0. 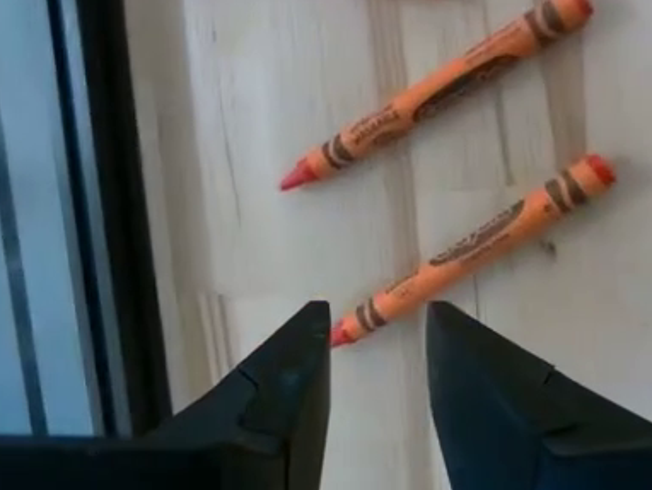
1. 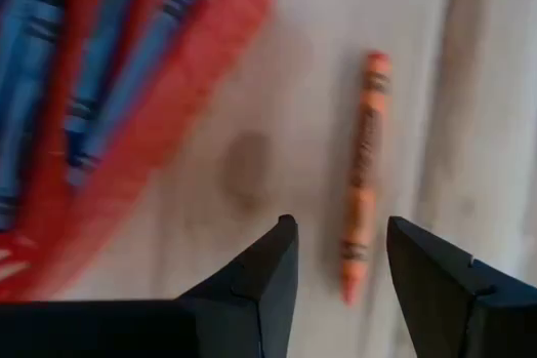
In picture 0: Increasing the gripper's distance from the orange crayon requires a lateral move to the left.
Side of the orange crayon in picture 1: right.
